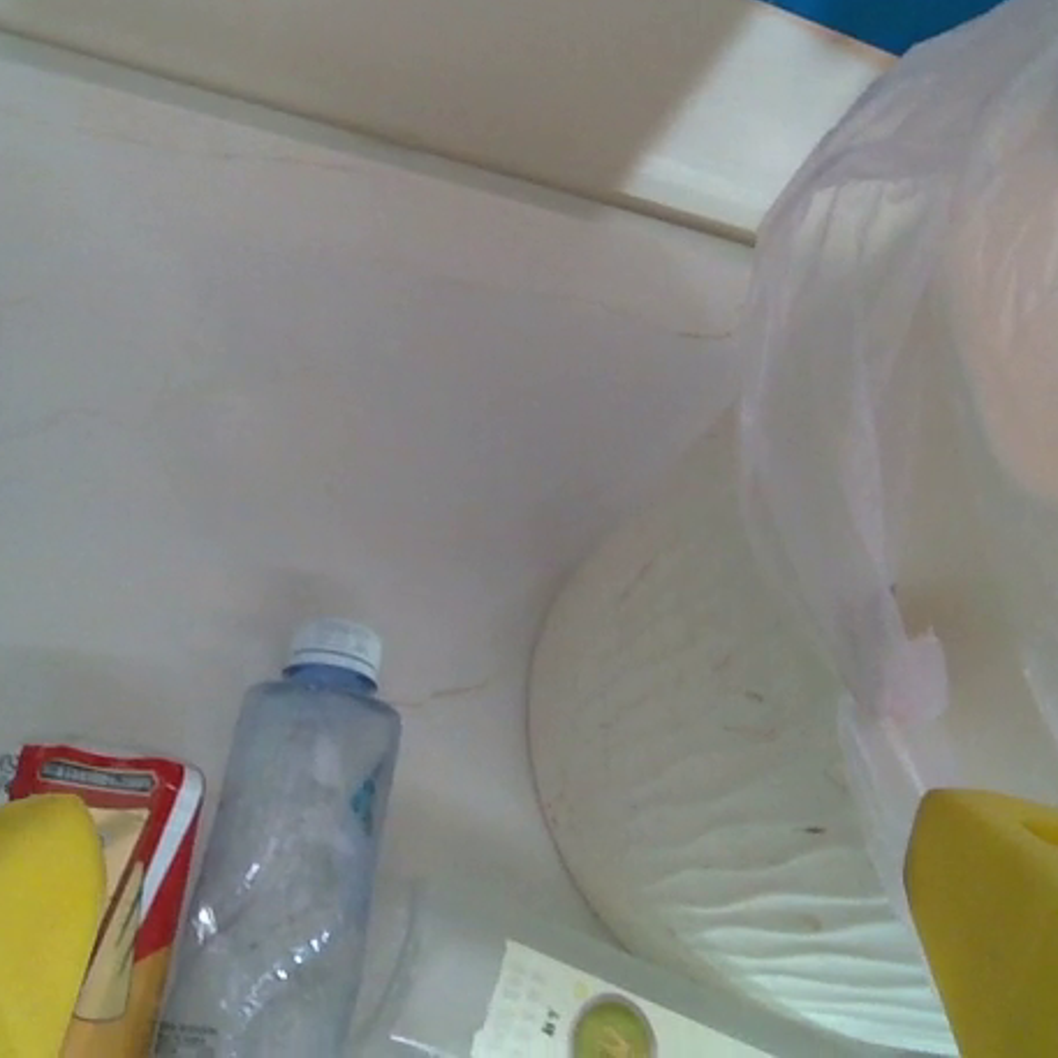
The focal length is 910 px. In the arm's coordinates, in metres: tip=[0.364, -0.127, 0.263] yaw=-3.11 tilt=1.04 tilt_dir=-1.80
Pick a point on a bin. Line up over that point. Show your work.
Bin: at (670, 711)
Spot straight below the gripper: (220, 968)
Gap right in the image ≈ 0.115 m
Gap up in the image ≈ 0.068 m
Image right, in the arm's axes = (cos(yaw), sin(yaw)) = (cos(-3.11), sin(-3.11)) = (-1.000, -0.032)
Image up, in the arm's axes = (-sin(yaw), cos(yaw)) = (0.032, -1.000)
Move = gap right × image right + gap up × image up = 0.115 × (-1.000, -0.032) + 0.068 × (0.032, -1.000) = (-0.113, -0.072) m
Target = tip + move = (0.364, -0.127) + (-0.113, -0.072) = (0.251, -0.199) m
Distance to move = √((-0.113)² + (-0.072)²) = 0.134 m
Lined up before the move (within 0.02 m)? 0.134 ≥ 0.02, so no
